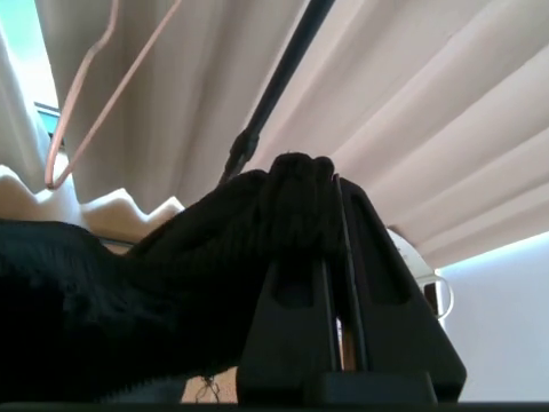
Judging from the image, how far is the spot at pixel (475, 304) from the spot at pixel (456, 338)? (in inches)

about 5.8 in

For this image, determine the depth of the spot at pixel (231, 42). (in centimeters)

about 65.8 cm

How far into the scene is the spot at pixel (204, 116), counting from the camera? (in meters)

about 0.868 m

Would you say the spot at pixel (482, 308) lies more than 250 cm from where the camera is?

no

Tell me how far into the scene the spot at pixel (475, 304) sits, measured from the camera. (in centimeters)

about 129.1 cm

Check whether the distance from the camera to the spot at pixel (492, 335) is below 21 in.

no

